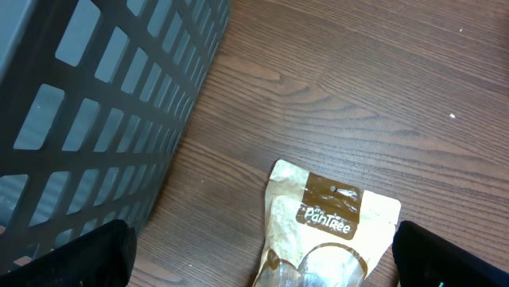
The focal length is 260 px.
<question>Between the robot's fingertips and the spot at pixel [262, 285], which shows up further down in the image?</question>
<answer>the spot at pixel [262, 285]</answer>
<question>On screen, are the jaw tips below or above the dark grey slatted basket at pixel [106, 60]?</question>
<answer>below</answer>
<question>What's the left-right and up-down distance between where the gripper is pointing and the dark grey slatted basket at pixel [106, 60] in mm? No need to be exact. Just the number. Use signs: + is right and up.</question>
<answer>(-71, 54)</answer>
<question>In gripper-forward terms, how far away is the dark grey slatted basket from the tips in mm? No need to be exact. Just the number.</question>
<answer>58</answer>
